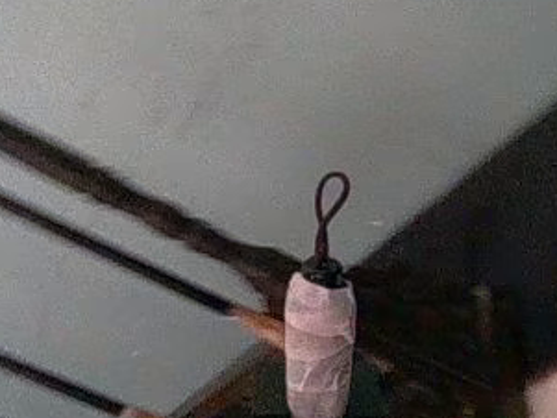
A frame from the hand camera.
So how far away from us is the cap at pixel (319, 346) in this picture? -> 5.5 in
What is the direct line distance between point (457, 63) and the cap at pixel (319, 346)? -> 11.3 in
please estimate depth for point (457, 63) -> 15.5 in
Is point (226, 191) farther from the camera than point (82, 37), or is it the other way around? -> Point (226, 191)
How much distance lies between point (82, 37) and point (139, 313), point to point? -> 11.3 in
